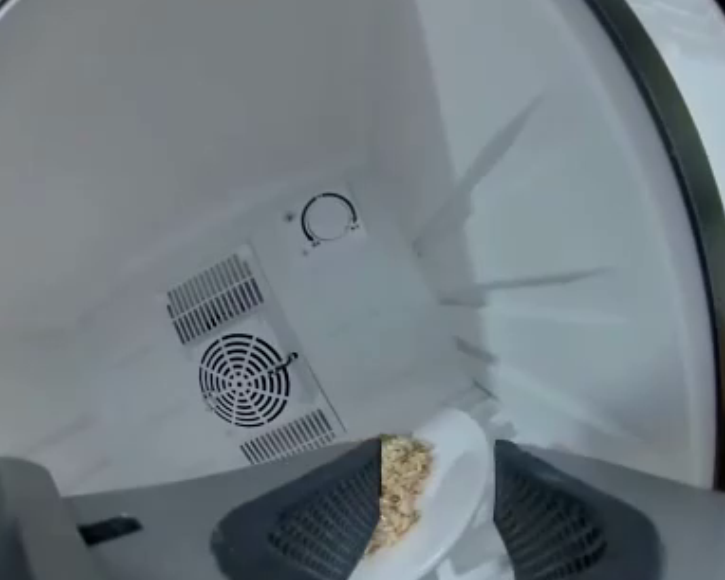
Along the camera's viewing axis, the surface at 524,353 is 104 mm out.
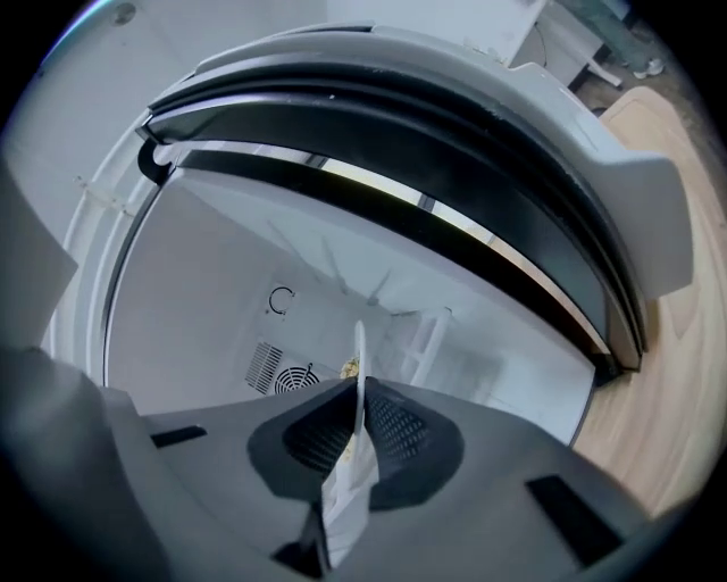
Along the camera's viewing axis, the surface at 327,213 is 77 mm out.
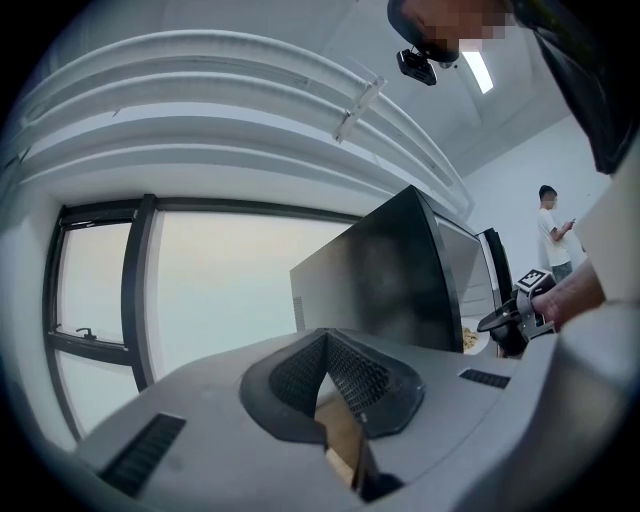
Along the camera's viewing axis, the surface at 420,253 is 104 mm out.
